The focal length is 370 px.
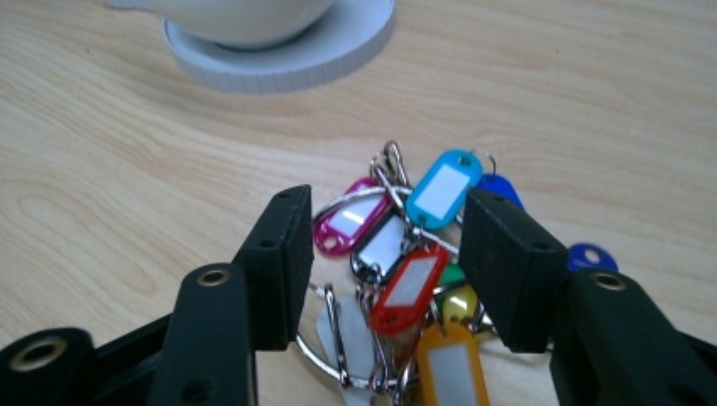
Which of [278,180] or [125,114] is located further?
[125,114]

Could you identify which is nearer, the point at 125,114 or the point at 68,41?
the point at 125,114

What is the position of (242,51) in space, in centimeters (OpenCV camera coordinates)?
(-7.4, -9.8, 23.6)

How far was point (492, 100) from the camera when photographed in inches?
8.68

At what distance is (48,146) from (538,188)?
0.278m

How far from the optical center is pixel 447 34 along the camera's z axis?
259 mm

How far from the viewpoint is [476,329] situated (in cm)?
14.0

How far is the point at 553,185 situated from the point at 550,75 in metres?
0.089

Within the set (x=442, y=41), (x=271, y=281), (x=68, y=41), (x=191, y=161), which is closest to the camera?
(x=271, y=281)

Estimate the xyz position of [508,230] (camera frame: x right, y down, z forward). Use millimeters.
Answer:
(34, 6, 82)

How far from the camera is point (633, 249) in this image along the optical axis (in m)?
0.165

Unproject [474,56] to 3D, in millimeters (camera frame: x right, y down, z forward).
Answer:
(79, -99, 244)

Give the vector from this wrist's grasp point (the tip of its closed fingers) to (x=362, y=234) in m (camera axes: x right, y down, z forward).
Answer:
(-0.006, 0.006, 0.058)

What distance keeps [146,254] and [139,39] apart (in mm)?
190

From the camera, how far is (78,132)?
220 mm

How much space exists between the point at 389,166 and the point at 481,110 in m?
0.070

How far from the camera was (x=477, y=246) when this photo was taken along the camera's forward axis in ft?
0.312

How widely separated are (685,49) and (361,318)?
277 mm

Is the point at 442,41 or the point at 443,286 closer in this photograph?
the point at 443,286

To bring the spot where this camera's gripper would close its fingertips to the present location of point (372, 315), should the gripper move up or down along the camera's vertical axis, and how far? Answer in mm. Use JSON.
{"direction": "down", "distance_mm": 34}

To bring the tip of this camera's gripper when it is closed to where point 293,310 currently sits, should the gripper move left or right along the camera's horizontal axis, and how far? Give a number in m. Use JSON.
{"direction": "left", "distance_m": 0.023}

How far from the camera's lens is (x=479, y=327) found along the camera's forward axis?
0.464 feet

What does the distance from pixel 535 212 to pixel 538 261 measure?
0.115m

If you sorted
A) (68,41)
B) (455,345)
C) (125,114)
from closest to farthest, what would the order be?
1. (455,345)
2. (125,114)
3. (68,41)

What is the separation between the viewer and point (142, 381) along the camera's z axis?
0.062 meters

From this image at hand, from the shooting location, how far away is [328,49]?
0.761 feet

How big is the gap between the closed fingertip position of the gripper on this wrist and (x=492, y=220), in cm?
3.4
